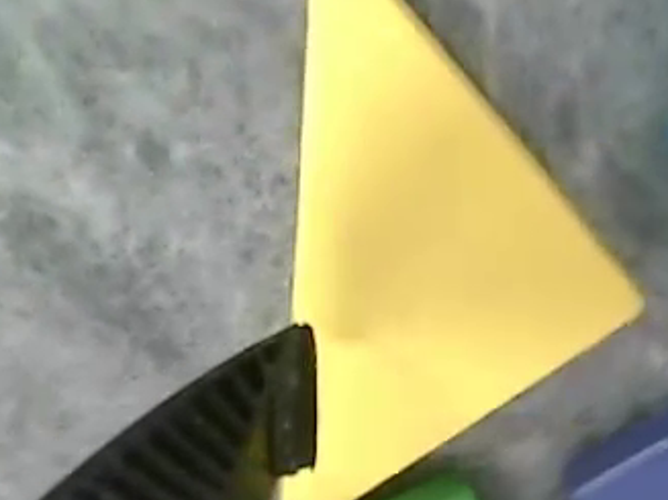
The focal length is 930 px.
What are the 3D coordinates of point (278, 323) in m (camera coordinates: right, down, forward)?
(-0.008, 0.011, 0.142)

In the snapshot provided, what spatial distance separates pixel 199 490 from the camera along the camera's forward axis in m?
0.10

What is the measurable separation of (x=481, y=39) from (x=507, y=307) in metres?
0.04

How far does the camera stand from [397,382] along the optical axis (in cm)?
14.1

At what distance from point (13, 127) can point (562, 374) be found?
0.09 m

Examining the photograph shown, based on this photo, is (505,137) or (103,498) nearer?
(103,498)

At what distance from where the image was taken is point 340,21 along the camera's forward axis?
118 mm

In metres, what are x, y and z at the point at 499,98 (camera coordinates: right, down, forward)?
(0.023, -0.021, 0.125)

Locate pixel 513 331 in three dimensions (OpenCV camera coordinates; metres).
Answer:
(0.026, 0.012, 0.137)

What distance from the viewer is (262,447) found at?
0.357 ft

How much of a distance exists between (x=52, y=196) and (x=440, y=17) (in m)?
0.06

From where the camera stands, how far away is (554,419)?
0.15 m

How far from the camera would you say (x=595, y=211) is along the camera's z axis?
0.433 ft

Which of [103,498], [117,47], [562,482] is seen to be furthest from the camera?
[562,482]

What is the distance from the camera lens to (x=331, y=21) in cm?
11.8

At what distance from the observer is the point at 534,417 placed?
0.15 metres

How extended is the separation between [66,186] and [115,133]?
11mm

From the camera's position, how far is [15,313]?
14.2cm

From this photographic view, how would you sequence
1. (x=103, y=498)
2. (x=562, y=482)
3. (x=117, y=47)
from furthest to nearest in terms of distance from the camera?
(x=562, y=482) > (x=117, y=47) > (x=103, y=498)

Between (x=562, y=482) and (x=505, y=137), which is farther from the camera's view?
(x=562, y=482)

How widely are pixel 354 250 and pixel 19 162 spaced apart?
0.159ft

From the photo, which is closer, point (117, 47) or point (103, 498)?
point (103, 498)

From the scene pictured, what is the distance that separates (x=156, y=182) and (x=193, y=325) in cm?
2.4
